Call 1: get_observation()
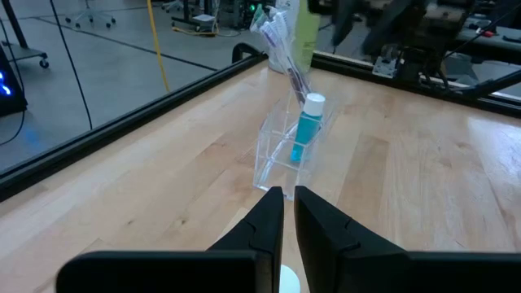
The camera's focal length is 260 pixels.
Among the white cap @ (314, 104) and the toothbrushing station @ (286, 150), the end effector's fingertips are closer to the white cap.
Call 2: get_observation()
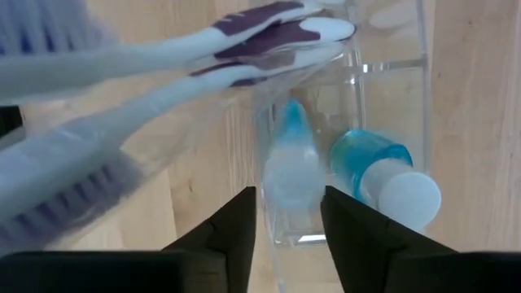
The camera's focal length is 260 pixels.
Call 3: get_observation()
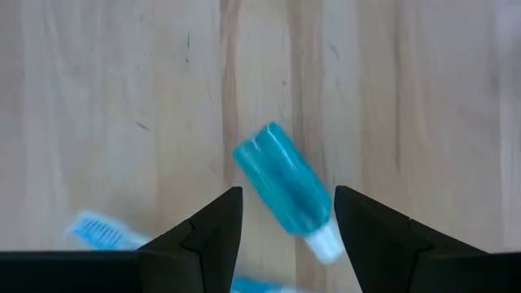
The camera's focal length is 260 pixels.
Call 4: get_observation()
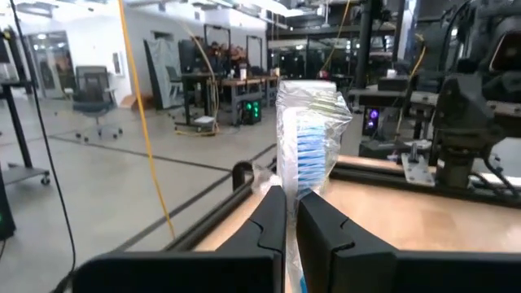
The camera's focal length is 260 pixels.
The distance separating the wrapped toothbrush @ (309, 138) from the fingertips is 1.0 inches.
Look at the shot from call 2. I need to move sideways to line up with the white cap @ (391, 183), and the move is 1.5 inches to the right.
